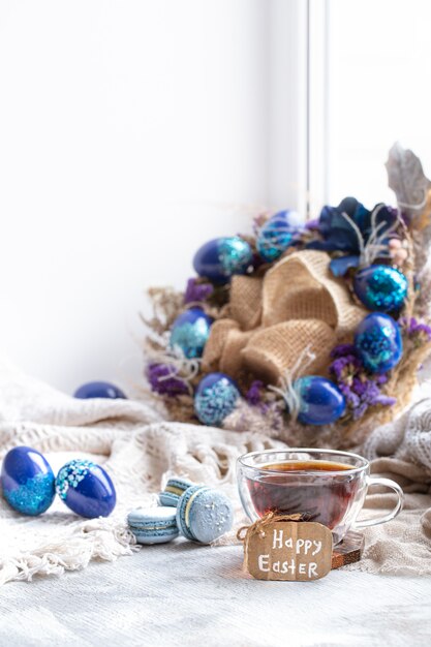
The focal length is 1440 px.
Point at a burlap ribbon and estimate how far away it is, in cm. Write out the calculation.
Location: (281, 320)
Endpoints: (205, 366), (343, 283)
Size in the image = √((343 − 205)² + (366 − 283)²) = 161 px
Real size ≈ 15.7 cm
Distance = focal length × real size / size in the image = 1440 × 15.7 / 161 = 140.4 cm
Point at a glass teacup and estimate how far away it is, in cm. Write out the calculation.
Location: (311, 486)
Endpoints: (237, 473), (402, 500)
Size in the image = √((402 − 237)² + (500 − 473)²) = 167 px
Real size ≈ 11.9 cm
Distance = focal length × real size / size in the image = 1440 × 11.9 / 167 = 102.6 cm
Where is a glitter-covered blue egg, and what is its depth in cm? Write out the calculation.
Location: (86, 489)
Endpoints: (62, 467), (111, 512)
Size in the image = √((111 − 62)² + (512 − 467)²) = 67 px
Real size ≈ 5.3 cm
Distance = focal length × real size / size in the image = 1440 × 5.3 / 67 = 113.9 cm
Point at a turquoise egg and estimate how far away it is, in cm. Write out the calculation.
Location: (378, 342)
Endpoints: (375, 312), (382, 372)
Size in the image = √((382 − 375)² + (372 − 312)²) = 60 px
Real size ≈ 5.6 cm
Distance = focal length × real size / size in the image = 1440 × 5.6 / 60 = 134.4 cm
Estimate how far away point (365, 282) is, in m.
1.35
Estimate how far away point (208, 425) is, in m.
1.40
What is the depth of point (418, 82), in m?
1.53
